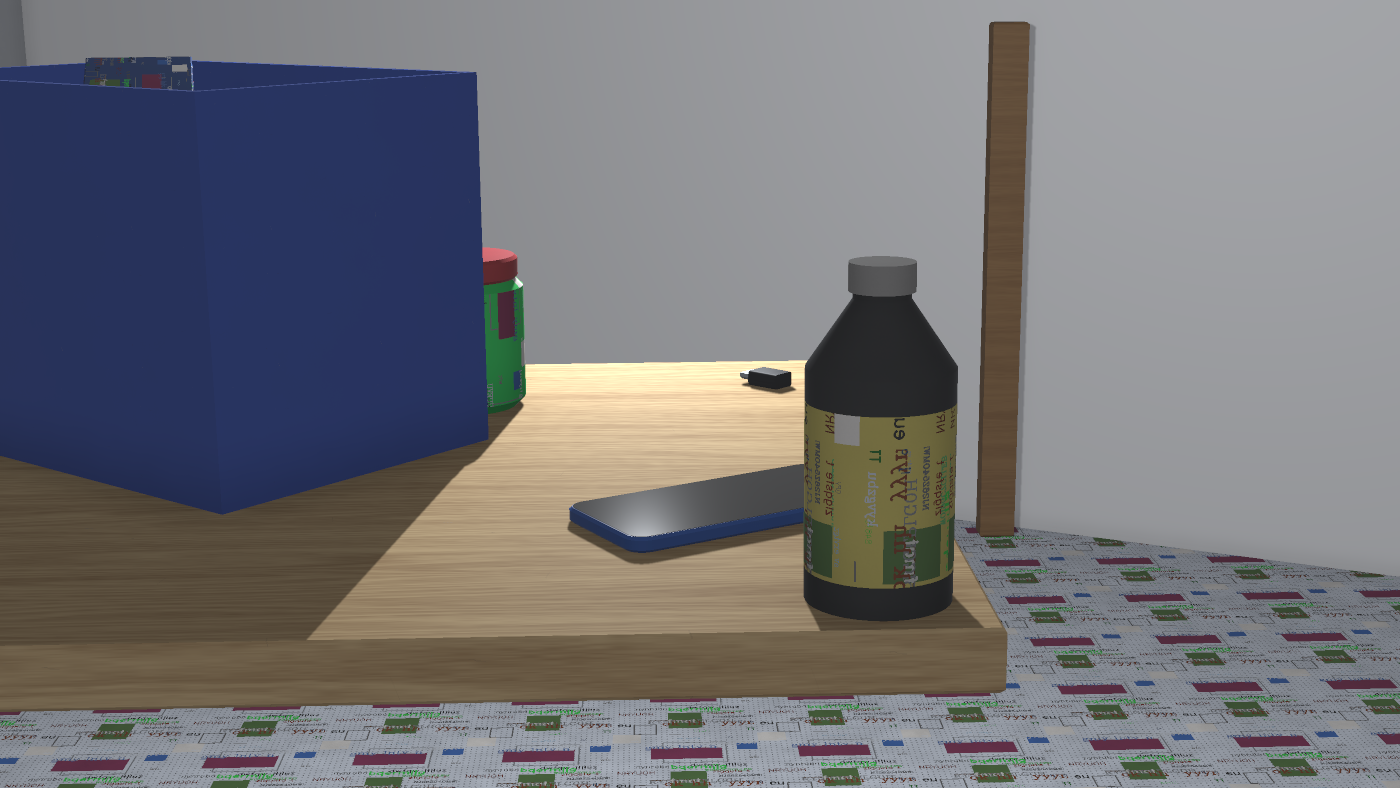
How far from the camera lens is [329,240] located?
1.029 metres

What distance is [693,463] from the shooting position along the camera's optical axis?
109.0 cm

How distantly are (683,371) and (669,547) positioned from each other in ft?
1.361

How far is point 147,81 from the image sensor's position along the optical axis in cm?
114.5

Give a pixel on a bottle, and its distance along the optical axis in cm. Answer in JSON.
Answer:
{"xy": [880, 454], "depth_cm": 81.1}

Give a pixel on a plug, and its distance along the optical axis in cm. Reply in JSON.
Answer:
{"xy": [768, 377], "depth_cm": 127.7}

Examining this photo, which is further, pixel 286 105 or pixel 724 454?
pixel 724 454

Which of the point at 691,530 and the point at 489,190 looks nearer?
the point at 691,530

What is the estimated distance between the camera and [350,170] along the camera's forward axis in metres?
1.034

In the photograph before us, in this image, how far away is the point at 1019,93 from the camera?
145.72 inches

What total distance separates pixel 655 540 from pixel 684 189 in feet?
10.761

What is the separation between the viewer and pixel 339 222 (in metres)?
1.033

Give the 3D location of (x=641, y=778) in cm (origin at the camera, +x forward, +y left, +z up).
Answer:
(276.2, 8.5, -56.0)

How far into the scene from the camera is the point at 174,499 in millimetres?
1019

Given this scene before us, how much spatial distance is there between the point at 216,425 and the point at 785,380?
430 mm

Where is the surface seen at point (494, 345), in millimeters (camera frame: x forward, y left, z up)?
(1200, 130, 31)

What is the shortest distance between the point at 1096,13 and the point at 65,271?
2942 millimetres

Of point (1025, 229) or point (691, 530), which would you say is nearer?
point (691, 530)

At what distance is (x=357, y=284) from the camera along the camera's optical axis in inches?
41.30
